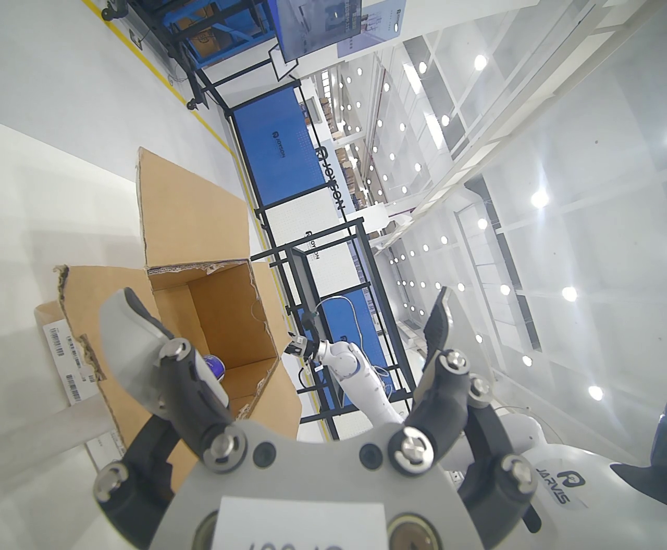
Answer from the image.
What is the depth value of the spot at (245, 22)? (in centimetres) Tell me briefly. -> Estimated at 235 centimeters.
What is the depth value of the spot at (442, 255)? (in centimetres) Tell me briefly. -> Estimated at 584 centimeters.
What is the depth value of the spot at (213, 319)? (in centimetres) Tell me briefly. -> Estimated at 55 centimeters.
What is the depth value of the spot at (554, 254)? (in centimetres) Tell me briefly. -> Estimated at 384 centimeters.
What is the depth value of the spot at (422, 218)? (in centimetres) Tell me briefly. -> Estimated at 598 centimeters.
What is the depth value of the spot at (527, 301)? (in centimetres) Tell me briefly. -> Estimated at 451 centimeters.
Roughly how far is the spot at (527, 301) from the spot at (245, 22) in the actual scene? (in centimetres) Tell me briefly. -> Straight line: 595 centimeters.
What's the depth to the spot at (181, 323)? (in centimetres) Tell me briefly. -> Roughly 49 centimeters.
